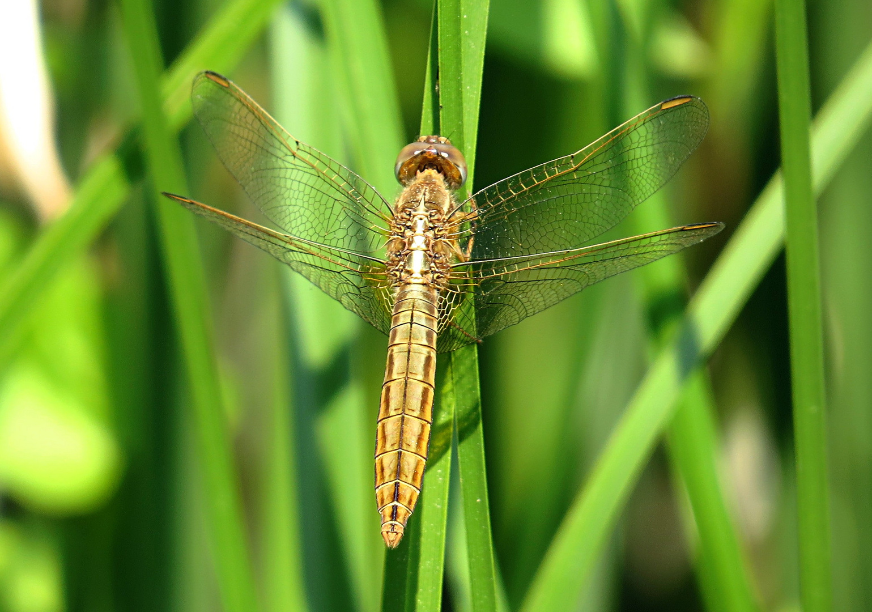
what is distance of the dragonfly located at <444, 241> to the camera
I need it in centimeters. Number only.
9.9
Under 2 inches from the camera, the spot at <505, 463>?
no
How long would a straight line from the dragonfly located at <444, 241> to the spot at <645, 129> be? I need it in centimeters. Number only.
2.2
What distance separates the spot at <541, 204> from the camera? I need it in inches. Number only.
3.8
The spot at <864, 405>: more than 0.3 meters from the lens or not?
no
